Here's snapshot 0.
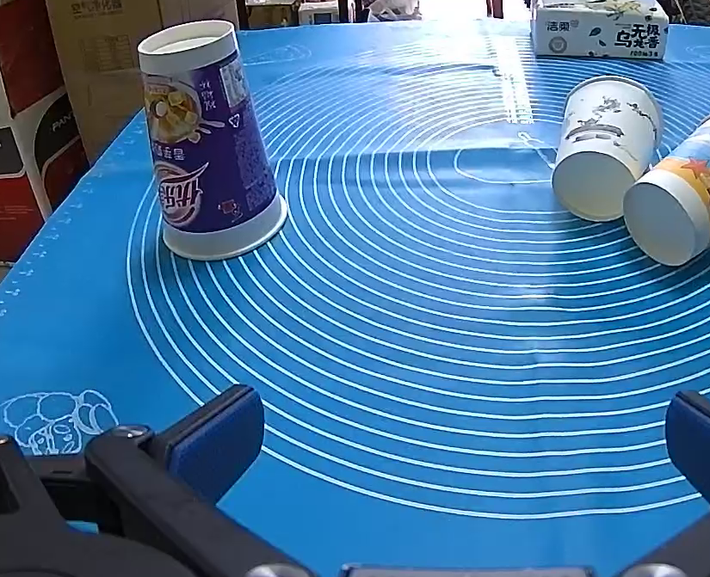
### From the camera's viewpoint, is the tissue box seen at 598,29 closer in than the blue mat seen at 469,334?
Nope

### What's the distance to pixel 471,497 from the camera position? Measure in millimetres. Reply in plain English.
237 millimeters.

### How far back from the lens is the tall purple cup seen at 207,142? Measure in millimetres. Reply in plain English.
Approximately 338 millimeters.

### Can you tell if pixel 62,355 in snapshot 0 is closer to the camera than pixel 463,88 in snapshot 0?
Yep

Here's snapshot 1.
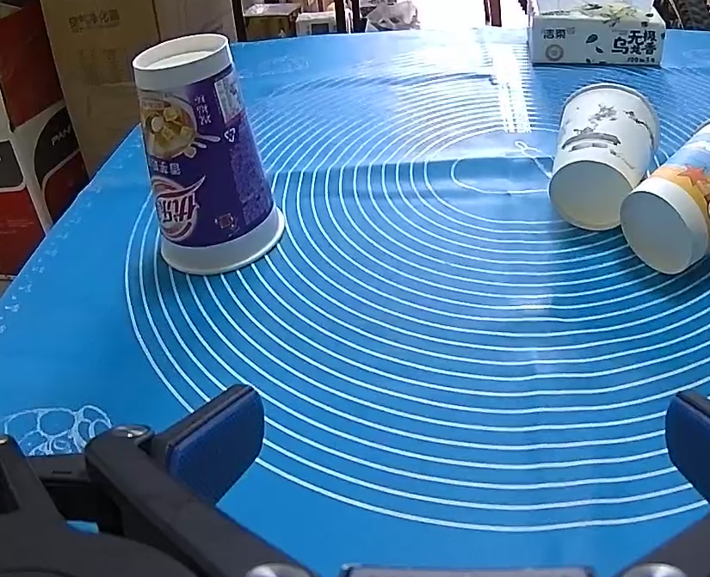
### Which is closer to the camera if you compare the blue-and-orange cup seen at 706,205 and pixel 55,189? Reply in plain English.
The blue-and-orange cup seen at 706,205, it seems.

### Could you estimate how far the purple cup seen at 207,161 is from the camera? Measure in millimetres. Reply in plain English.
Maybe 341 millimeters.

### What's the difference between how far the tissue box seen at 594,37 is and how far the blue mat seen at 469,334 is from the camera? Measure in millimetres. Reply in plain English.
Estimated 238 millimeters.

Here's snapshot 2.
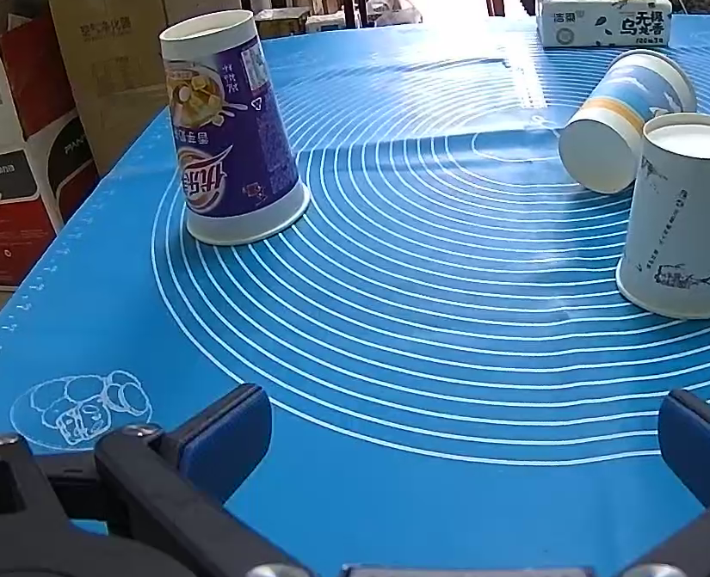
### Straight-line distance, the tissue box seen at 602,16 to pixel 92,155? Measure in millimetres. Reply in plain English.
Looks like 933 millimeters.

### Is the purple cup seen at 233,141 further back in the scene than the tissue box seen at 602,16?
Nope

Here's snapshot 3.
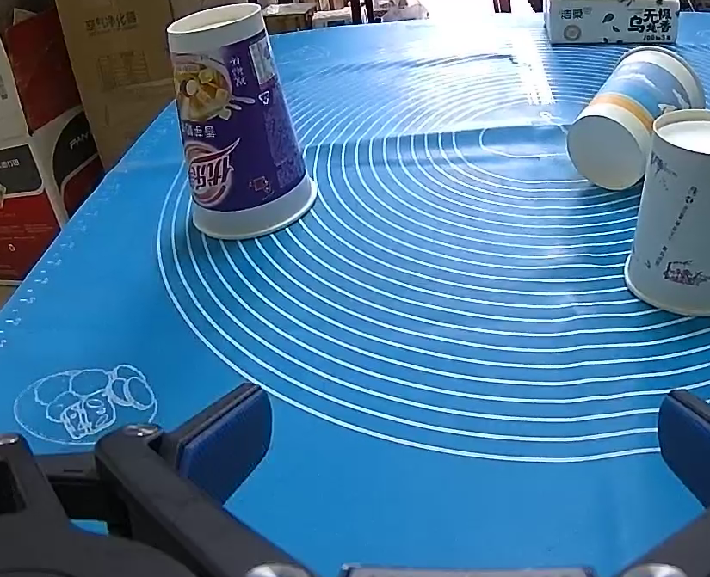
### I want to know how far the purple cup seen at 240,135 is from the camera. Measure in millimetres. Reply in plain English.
Roughly 347 millimeters from the viewpoint.

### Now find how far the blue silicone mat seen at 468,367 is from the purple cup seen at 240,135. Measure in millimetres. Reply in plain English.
That's roughly 180 millimeters.

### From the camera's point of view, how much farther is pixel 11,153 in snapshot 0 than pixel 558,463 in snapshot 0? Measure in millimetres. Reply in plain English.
Around 774 millimeters deeper.

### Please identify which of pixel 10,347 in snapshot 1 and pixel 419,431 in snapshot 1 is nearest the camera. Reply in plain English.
Pixel 419,431 in snapshot 1, I think.

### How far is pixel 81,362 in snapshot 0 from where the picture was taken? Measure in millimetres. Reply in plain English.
320 millimeters.

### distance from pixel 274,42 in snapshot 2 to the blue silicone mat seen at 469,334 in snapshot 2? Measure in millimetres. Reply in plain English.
That's roughly 563 millimeters.

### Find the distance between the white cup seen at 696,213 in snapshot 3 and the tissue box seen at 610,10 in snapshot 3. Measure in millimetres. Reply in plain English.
Approximately 403 millimeters.

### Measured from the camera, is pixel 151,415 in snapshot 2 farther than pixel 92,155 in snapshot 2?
Nope

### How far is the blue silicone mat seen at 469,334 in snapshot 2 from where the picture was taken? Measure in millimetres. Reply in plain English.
Its depth is about 289 millimeters.

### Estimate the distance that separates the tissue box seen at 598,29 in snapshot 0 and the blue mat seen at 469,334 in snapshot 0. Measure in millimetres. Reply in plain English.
It comes to 402 millimeters.

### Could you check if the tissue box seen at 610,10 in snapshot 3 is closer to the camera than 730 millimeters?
Yep

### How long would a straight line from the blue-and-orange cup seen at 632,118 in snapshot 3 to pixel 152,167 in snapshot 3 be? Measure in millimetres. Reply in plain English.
~352 millimeters

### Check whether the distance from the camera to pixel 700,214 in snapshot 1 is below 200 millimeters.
Nope

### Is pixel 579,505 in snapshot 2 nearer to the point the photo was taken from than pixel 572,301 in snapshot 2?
Yep

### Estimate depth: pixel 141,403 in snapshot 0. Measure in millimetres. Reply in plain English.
Looks like 295 millimeters.

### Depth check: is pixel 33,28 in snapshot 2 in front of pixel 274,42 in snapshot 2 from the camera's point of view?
Nope

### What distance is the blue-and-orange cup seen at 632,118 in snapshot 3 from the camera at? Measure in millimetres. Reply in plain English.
Somewhere near 328 millimeters.

